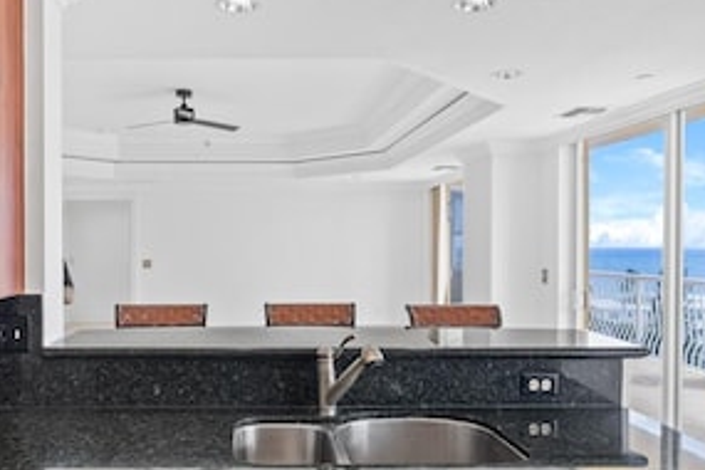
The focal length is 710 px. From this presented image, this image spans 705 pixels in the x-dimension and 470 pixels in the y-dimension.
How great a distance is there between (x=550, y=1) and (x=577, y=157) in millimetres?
3336

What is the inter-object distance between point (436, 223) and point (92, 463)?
7.95 meters

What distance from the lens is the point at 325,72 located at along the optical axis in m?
4.88

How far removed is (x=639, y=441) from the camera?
1.98 meters

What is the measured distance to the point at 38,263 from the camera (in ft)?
6.76

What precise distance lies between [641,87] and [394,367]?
263 cm

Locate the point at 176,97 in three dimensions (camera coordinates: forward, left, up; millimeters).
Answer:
(5456, 1399, 1074)

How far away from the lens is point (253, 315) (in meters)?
9.20

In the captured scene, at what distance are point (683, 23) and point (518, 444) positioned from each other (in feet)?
6.33

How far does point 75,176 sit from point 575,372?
6767 mm

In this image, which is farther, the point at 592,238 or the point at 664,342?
the point at 592,238

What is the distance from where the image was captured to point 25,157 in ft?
6.72

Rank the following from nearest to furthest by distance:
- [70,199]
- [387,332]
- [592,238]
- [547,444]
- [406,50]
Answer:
[547,444], [387,332], [406,50], [592,238], [70,199]

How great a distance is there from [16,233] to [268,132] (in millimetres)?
5444

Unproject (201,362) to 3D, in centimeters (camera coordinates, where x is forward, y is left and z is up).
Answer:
(219, 48, -40)

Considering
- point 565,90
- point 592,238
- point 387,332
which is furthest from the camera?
point 592,238

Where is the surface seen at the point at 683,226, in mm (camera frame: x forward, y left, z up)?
(4538, -1920, 42)

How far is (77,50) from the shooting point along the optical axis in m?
3.01

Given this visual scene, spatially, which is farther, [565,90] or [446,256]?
[446,256]

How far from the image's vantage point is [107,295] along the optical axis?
9111 mm

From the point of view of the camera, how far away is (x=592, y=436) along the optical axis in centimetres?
202

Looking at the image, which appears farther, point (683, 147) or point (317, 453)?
point (683, 147)

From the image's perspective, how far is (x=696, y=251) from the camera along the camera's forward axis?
176 inches
